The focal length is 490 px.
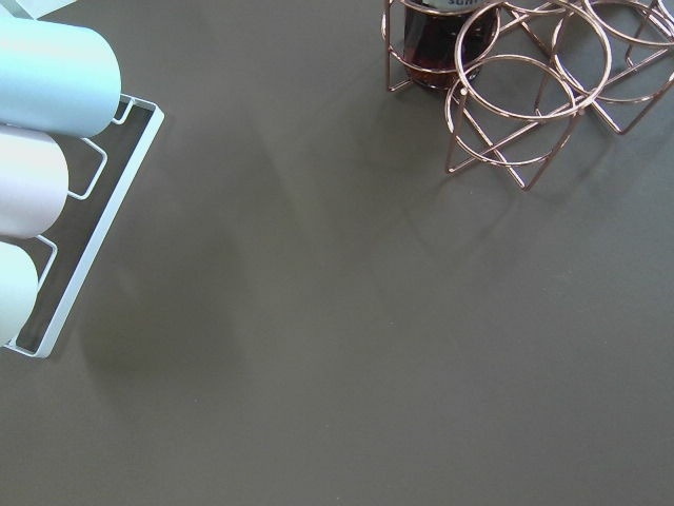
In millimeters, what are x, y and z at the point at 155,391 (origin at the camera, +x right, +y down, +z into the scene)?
(-138, 103, 371)

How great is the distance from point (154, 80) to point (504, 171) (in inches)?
12.58

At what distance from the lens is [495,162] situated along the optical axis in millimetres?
328

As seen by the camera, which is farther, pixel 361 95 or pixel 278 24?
pixel 278 24

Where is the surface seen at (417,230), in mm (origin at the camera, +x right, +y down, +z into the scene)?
(63, -20, 383)

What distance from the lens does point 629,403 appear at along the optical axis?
0.33 metres

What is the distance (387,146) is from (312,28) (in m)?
0.14

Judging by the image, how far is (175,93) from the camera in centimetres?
44.1

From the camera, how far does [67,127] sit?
0.33 m

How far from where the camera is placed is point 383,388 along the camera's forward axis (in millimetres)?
354

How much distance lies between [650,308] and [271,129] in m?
0.32

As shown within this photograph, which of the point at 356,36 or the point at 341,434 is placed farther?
the point at 356,36

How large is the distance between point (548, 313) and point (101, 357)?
1.117 feet

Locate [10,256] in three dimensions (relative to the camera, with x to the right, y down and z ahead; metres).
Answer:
(-0.204, 0.001, 0.305)

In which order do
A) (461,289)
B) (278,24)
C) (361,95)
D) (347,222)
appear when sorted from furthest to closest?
1. (278,24)
2. (361,95)
3. (347,222)
4. (461,289)

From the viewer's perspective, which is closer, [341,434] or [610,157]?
[341,434]

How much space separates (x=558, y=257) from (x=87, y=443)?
14.89 inches

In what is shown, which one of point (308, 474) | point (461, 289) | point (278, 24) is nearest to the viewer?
point (308, 474)

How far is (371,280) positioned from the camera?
0.38 m

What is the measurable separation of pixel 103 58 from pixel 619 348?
406mm

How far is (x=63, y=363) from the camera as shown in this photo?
1.262 ft

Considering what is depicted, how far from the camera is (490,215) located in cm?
38.0

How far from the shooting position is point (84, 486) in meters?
0.36
